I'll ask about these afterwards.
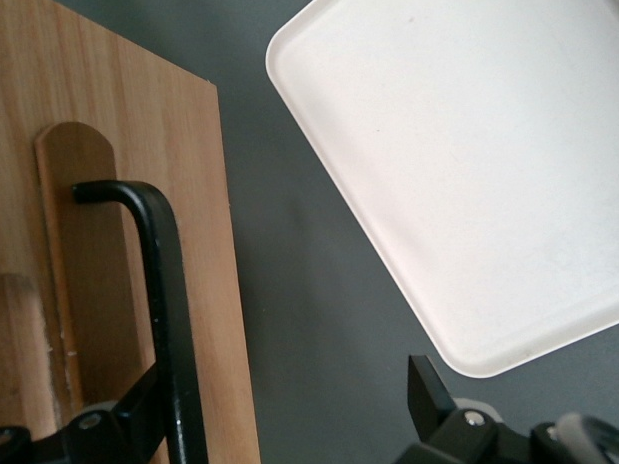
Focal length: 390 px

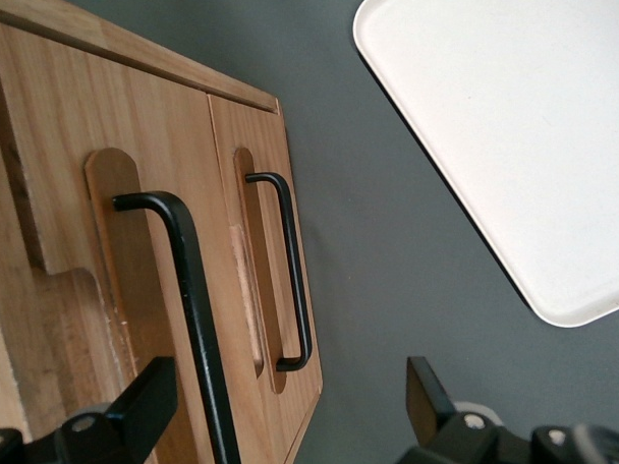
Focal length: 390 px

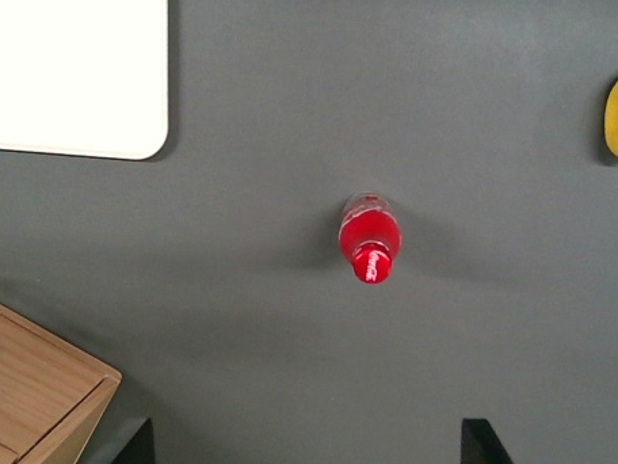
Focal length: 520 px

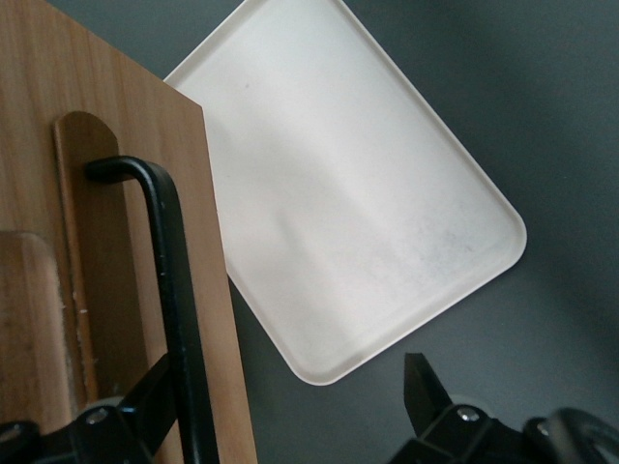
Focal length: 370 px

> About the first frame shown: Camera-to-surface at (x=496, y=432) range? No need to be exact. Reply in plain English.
9 cm or so.
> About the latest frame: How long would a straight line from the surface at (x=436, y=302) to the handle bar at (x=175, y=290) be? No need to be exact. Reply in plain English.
29 cm
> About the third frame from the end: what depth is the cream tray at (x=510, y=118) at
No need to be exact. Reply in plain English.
Depth: 37 cm.
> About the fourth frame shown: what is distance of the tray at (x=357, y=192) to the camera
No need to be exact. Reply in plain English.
38 cm, roughly.
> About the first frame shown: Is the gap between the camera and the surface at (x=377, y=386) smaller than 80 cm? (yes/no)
yes
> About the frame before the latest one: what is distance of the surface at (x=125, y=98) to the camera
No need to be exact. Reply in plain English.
The depth is 54 cm.
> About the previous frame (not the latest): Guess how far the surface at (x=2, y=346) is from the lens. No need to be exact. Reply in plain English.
I'd estimate 55 cm.
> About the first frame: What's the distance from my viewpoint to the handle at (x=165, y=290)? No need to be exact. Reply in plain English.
The handle at (x=165, y=290) sits about 12 cm away.
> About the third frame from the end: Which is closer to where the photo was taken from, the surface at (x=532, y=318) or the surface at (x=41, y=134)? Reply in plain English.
The nearer one is the surface at (x=41, y=134).
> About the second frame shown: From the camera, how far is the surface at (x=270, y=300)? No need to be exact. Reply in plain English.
Around 33 cm.
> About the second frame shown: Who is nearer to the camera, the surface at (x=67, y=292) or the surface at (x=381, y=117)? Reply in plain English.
The surface at (x=67, y=292), by the look of it.
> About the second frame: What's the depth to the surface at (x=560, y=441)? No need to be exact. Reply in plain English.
Close to 9 cm.
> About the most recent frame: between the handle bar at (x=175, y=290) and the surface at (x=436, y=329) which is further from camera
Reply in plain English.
That's the surface at (x=436, y=329).
